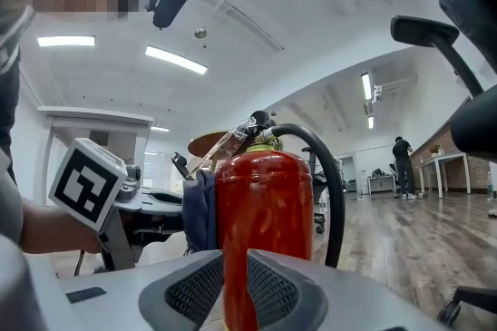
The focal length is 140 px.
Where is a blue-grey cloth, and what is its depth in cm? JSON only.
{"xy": [198, 209], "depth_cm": 15.0}
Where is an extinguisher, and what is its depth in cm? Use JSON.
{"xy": [262, 185], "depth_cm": 12.7}
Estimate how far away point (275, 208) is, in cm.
12.5
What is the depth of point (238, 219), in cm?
13.4
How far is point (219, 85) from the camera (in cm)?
351.3
